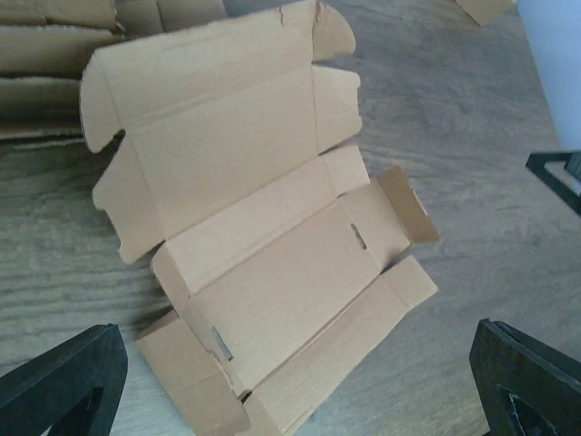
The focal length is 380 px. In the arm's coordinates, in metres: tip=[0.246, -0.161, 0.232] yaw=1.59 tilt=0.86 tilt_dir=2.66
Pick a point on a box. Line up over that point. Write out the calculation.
Box: at (287, 275)
Where the gripper would land: (165, 332)
Offset right in the picture ≈ 0.111 m
Offset up in the picture ≈ 0.047 m
Picture right, in the arm's axes = (cos(yaw), sin(yaw)) = (cos(1.59), sin(1.59)) = (-0.019, 1.000)
Picture up, in the arm's axes = (-sin(yaw), cos(yaw)) = (-1.000, -0.019)
Move = offset right × picture right + offset up × picture up = 0.111 × (-0.019, 1.000) + 0.047 × (-1.000, -0.019) = (-0.049, 0.110) m
New position = tip + move = (0.246, -0.161) + (-0.049, 0.110) = (0.197, -0.051) m
Length of the move = √((-0.049)² + 0.110²) = 0.120 m
Lined up already (within 0.02 m)? 0.120 ≥ 0.02, so no
